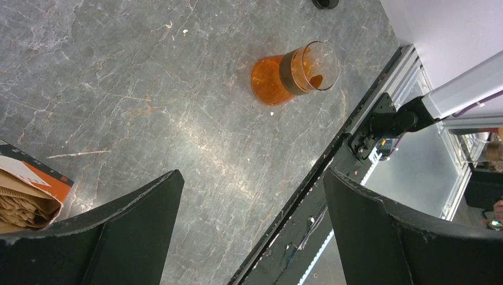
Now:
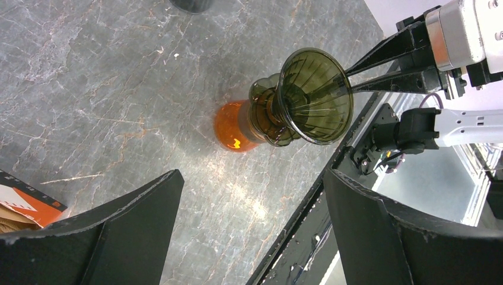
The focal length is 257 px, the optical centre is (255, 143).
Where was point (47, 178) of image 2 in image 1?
[53, 152]
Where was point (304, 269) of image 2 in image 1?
[298, 248]
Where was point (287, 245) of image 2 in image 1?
[284, 226]
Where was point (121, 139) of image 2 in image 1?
[128, 116]
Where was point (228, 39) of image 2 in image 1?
[237, 17]
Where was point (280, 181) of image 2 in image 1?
[281, 165]
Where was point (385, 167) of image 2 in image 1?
[379, 154]
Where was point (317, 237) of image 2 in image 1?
[312, 218]
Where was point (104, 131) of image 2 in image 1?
[111, 107]
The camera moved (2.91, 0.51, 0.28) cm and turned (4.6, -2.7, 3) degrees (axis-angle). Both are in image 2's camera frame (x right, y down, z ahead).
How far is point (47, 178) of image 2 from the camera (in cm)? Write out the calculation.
Same point in image 1: (53, 152)
Lens distortion: small
With the camera's turn undone = (53, 152) rotated by (-4.6, 2.7, -3) degrees = (72, 182)
Parallax in x = 72 - 47 = 25 px
Pixels from centre = 72 - 255 = -183 px
Depth = (focal length × move right - pixels from centre × move ahead) / parallax = (257 × 2.91 - (-183) × 0.28) / 25 = (747.87 - (-51.24)) / 25 = 799.11 / 25 = 32.0 cm
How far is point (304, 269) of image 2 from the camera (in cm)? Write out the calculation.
Same point in image 1: (298, 248)
Lens distortion: small
With the camera's turn undone = (298, 248) rotated by (-4.6, 2.7, -3) degrees = (319, 271)
Parallax in x = 319 - 304 = 15 px
Pixels from centre = 319 - 255 = 64 px
Depth = (focal length × move right - pixels from centre × move ahead) / parallax = (257 × 2.91 - 64 × 0.28) / 15 = (747.87 - 17.92) / 15 = 729.95 / 15 = 48.7 cm
